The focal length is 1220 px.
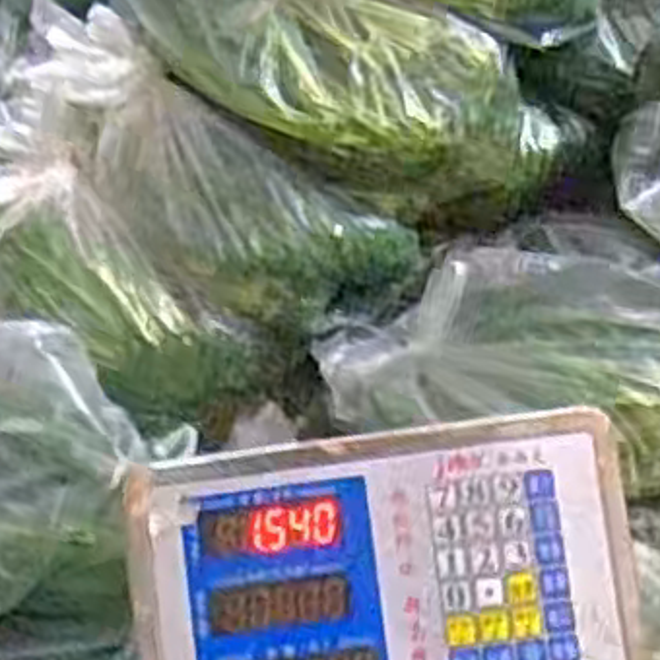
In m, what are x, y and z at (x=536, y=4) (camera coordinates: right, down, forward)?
(0.214, -0.335, 1.270)

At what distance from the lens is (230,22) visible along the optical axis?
1.233 m

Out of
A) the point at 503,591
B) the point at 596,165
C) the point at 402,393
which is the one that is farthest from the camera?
the point at 596,165

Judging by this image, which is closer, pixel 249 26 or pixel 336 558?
pixel 336 558

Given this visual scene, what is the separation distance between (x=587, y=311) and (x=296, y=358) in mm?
314

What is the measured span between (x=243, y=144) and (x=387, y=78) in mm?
158

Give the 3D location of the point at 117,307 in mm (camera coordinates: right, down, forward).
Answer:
(-214, -22, 1240)

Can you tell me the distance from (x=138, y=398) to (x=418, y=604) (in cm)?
69.8

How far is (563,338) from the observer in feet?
3.621

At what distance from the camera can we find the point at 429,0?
123.7cm

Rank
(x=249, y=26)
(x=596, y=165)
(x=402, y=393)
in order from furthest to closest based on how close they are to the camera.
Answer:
(x=596, y=165) → (x=249, y=26) → (x=402, y=393)

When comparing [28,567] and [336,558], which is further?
[28,567]

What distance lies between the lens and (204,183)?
1.252 metres

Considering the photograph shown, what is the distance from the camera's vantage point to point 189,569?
568 mm

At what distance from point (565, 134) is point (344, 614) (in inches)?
36.79

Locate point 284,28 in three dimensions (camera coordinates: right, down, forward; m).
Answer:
(-0.045, -0.299, 1.230)

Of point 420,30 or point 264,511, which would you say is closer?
point 264,511

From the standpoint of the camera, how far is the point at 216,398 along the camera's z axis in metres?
1.244

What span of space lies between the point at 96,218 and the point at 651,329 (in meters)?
0.573

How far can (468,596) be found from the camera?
22.48 inches

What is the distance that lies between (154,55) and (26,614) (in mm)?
622

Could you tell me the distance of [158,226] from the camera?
1.255 metres

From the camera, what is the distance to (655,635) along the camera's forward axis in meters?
0.854
